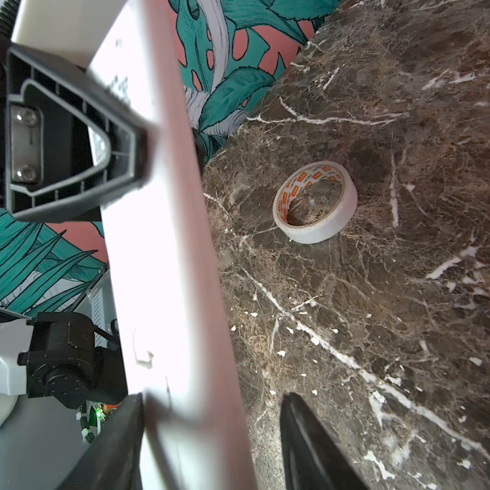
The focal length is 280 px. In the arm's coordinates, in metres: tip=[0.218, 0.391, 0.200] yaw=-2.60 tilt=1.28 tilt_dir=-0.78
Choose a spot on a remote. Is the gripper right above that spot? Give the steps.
Remote: at (163, 247)
Going straight down, the gripper lands at: (371, 464)
Gap right in the picture ≈ 0.015 m (as if seen from straight overhead; perspective puts the point's pixel left of the landing spot)
Gap up in the picture ≈ 0.031 m
Picture right, in the arm's axes = (cos(yaw), sin(yaw)) = (cos(-2.60), sin(-2.60)) = (-0.857, -0.516)
Picture up, in the arm's axes = (-sin(yaw), cos(yaw)) = (0.516, -0.857)
Move = gap right * picture right + gap up * picture up = 0.015 * (-0.857, -0.516) + 0.031 * (0.516, -0.857) = (0.003, -0.034) m
Target = tip + move = (0.218, 0.391) + (0.003, -0.034) = (0.221, 0.357) m
Distance to move = sqrt(0.003^2 + (-0.034)^2) = 0.034 m
Lined up (within 0.02 m)? 0.034 >= 0.02, so no
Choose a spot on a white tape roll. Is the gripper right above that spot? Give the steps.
White tape roll: at (314, 201)
Going straight down, the gripper lands at: (371, 464)
Gap right in the picture ≈ 0.026 m (as if seen from straight overhead; perspective puts the point's pixel left of the landing spot)
Gap up in the picture ≈ 0.240 m
Picture right, in the arm's axes = (cos(yaw), sin(yaw)) = (cos(-2.60), sin(-2.60)) = (-0.857, -0.516)
Picture up, in the arm's axes = (-sin(yaw), cos(yaw)) = (0.516, -0.857)
Move = gap right * picture right + gap up * picture up = 0.026 * (-0.857, -0.516) + 0.240 * (0.516, -0.857) = (0.102, -0.219) m
Target = tip + move = (0.218, 0.391) + (0.102, -0.219) = (0.320, 0.172) m
Distance to move = sqrt(0.102^2 + (-0.219)^2) = 0.242 m
Lined up (within 0.02 m)? 0.242 >= 0.02, so no
